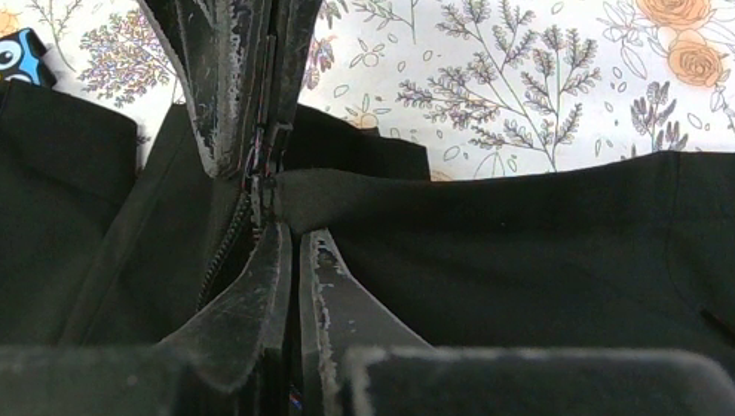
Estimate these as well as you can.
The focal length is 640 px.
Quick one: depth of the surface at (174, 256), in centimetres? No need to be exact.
26 centimetres
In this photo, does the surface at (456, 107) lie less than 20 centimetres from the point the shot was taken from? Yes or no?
no
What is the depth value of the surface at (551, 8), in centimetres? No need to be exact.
35 centimetres
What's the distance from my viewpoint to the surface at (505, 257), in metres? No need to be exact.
0.28 metres
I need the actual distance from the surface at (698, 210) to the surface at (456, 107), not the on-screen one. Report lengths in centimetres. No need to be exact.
11 centimetres
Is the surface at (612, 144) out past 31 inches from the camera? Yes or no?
no
